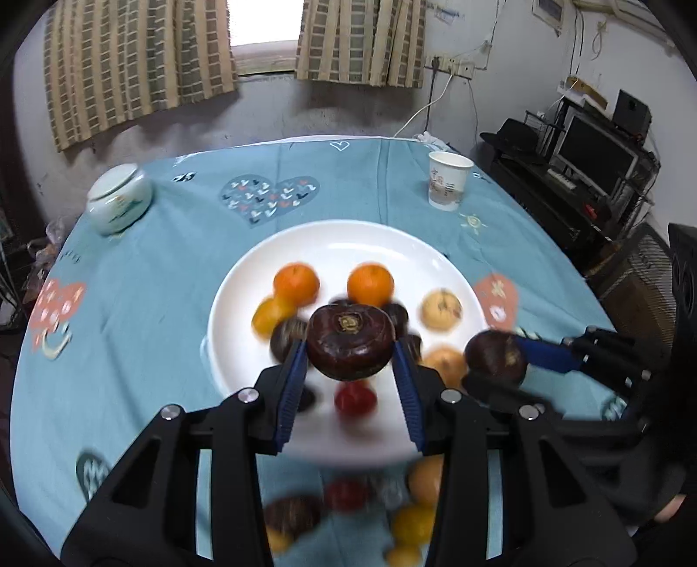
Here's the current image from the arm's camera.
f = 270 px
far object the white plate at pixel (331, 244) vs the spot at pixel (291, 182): spot at pixel (291, 182)
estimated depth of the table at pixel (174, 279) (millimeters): 275
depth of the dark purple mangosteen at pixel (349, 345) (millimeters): 110
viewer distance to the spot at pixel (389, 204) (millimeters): 398
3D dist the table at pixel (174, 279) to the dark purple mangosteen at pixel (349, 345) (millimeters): 269
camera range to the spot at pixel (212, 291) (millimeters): 271
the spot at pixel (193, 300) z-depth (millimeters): 260
